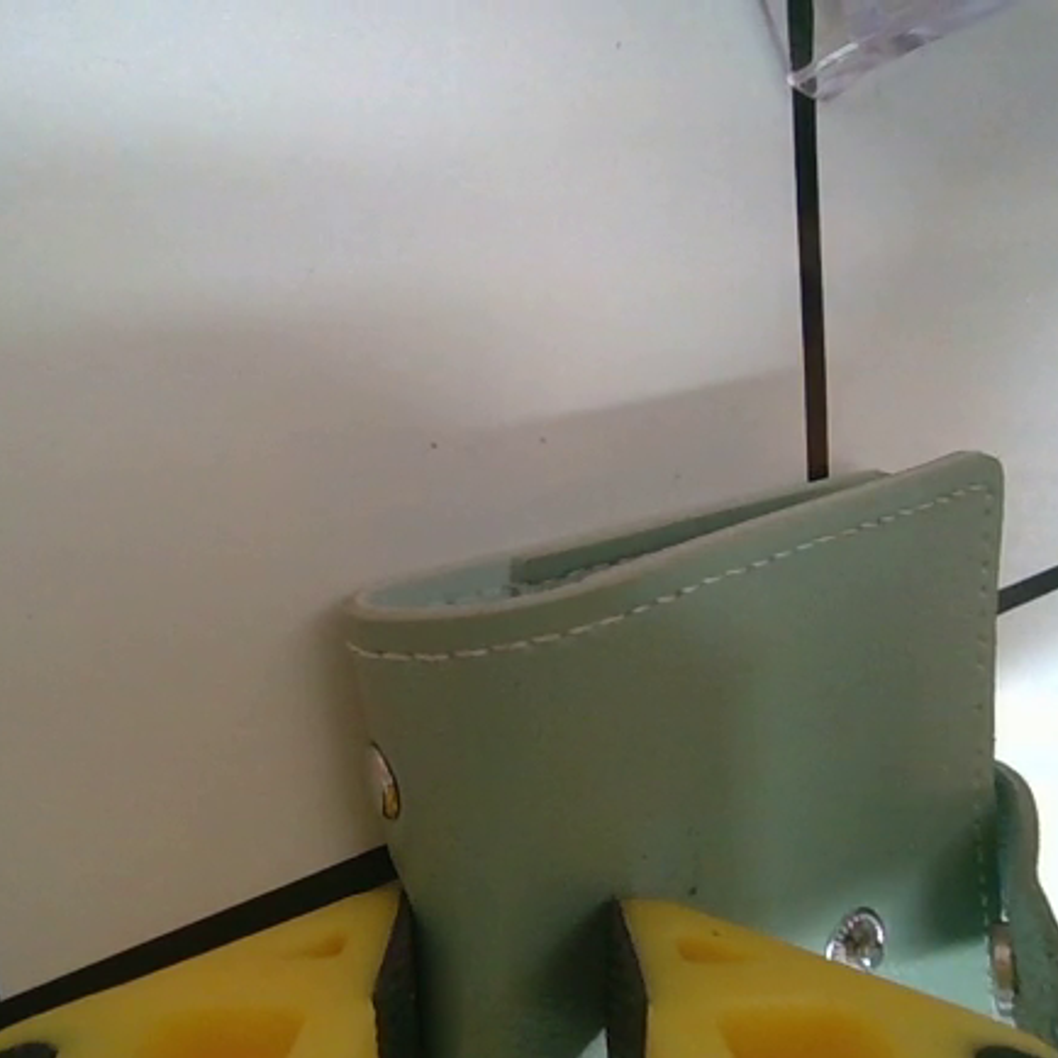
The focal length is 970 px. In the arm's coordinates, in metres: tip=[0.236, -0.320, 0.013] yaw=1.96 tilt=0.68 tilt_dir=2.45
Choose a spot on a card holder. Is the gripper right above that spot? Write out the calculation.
Card holder: pixel (700, 732)
Going straight down, the gripper lands at: (514, 941)
Offset right in the picture ~ 0.013 m
Offset up in the picture ~ 0.022 m
Picture right, in the arm's axes = (cos(yaw), sin(yaw)) = (cos(1.96), sin(1.96)) = (-0.379, 0.925)
Picture up, in the arm's axes = (-sin(yaw), cos(yaw)) = (-0.925, -0.379)
Move = offset right * picture right + offset up * picture up = 0.013 * (-0.379, 0.925) + 0.022 * (-0.925, -0.379) = (-0.025, 0.004) m
Target = tip + move = (0.236, -0.320) + (-0.025, 0.004) = (0.211, -0.316) m
Length of the move = sqrt((-0.025)**2 + 0.004**2) = 0.025 m
Lined up (within 0.02 m)? 0.025 >= 0.02, so no
